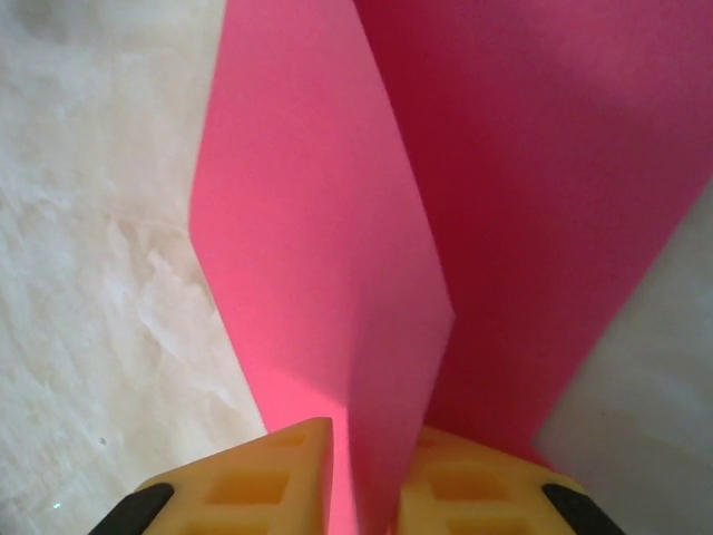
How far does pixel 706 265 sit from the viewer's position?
0.193 feet

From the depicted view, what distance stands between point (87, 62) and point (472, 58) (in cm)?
11.3

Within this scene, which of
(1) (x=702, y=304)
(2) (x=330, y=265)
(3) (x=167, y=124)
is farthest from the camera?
(3) (x=167, y=124)

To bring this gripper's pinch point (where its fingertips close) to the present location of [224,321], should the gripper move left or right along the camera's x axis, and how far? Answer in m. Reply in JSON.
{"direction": "left", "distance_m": 0.036}

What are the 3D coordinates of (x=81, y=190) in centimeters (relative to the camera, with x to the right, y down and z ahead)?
(-8.9, -2.7, 14.0)

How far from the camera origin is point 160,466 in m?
0.159

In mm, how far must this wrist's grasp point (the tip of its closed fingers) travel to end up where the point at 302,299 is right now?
32

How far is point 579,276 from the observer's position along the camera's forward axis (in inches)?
2.60

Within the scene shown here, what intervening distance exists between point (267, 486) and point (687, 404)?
0.065 m

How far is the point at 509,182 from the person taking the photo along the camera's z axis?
68mm

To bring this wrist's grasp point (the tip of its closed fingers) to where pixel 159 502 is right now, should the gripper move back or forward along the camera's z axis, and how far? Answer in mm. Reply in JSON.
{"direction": "back", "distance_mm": 34}

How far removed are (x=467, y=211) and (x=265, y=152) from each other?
0.046m

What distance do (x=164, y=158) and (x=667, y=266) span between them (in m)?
0.112

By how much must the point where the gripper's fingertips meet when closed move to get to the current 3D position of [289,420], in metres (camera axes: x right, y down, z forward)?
(-0.017, 0.001, 0.014)

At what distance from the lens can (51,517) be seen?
23.9 centimetres

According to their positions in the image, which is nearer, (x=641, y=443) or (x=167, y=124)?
(x=641, y=443)

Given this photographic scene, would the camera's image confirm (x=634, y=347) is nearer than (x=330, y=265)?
Yes

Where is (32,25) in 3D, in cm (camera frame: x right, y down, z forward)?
(-9.9, -7.6, 13.3)

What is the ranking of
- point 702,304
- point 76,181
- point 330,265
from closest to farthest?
point 702,304 < point 330,265 < point 76,181

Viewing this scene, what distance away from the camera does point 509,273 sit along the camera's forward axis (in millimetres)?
71

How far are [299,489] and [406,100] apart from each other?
6.3cm

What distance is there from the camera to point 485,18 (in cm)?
6.4

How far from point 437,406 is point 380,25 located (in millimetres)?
69

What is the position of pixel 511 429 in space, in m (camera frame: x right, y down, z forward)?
(0.028, 0.028, 0.079)

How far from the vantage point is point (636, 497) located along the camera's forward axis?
7.1cm

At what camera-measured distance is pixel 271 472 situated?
0.069 m
